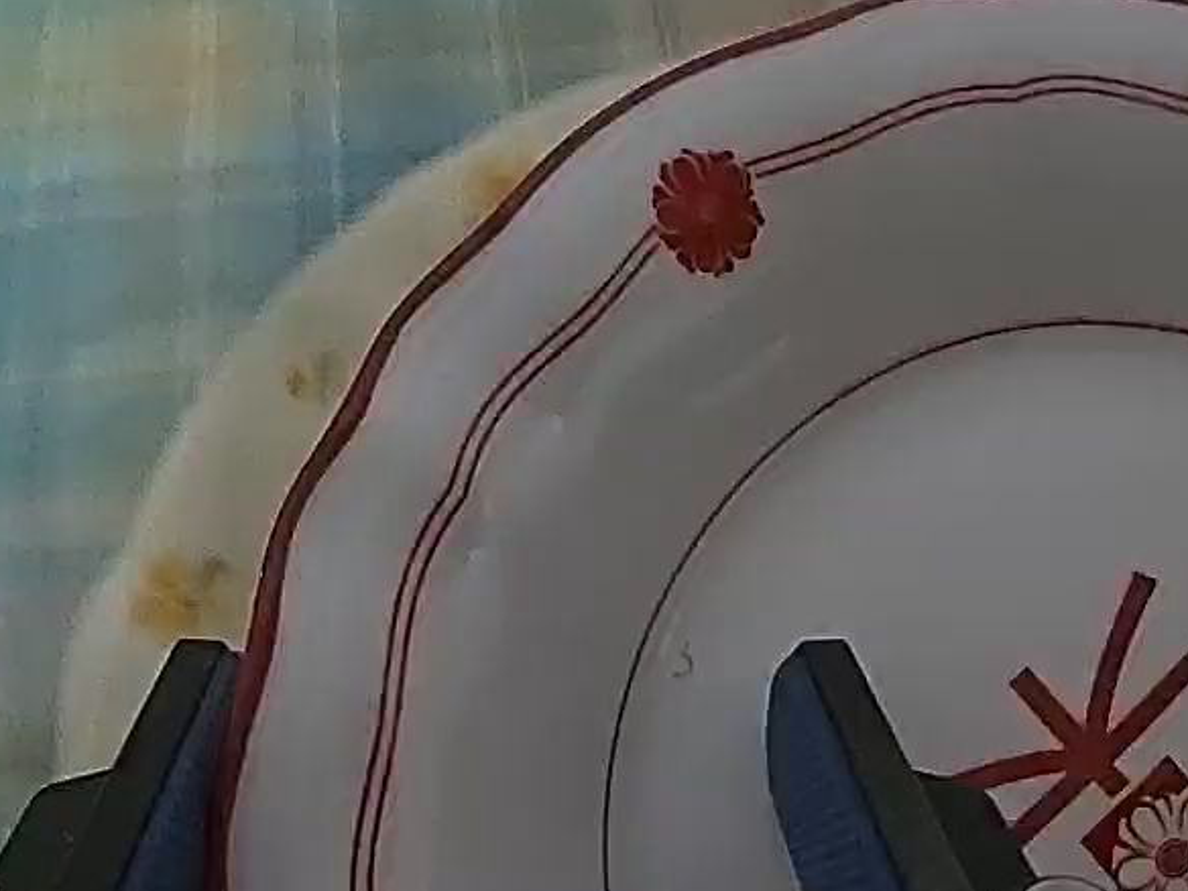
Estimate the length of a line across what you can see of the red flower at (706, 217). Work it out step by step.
Real size ≈ 1.3 cm
Edges: (706, 151), (706, 275)
Size in the image = 275 - 151 = 124 px
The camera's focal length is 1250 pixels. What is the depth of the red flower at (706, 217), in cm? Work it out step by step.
Distance = focal length × real size / size in the image = 1250 × 1.3 / 124 = 13.1 cm
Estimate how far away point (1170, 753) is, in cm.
11.8
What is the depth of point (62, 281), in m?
0.20
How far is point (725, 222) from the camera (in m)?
0.13
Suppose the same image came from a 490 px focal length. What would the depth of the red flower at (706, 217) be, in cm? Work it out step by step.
Distance = focal length × real size / size in the image = 490 × 1.3 / 124 = 5.1 cm
